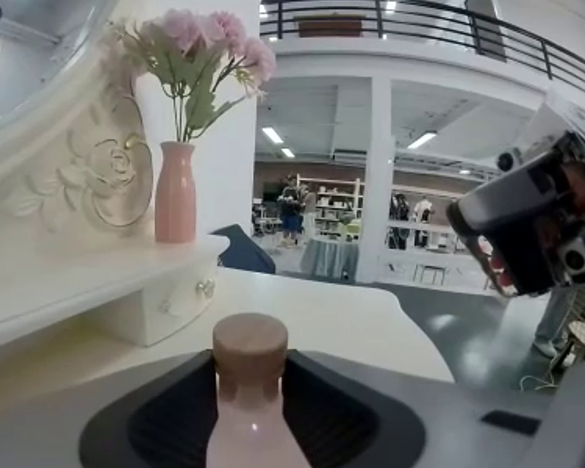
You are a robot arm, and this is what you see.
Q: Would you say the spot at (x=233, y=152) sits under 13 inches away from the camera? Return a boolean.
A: false
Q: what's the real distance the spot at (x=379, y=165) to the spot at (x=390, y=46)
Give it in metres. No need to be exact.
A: about 1.45 metres
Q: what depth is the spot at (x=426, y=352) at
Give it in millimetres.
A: about 269 millimetres
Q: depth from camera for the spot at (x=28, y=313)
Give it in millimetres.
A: about 79 millimetres
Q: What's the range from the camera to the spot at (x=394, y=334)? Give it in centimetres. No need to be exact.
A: about 31 centimetres
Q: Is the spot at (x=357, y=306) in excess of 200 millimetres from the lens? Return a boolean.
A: true
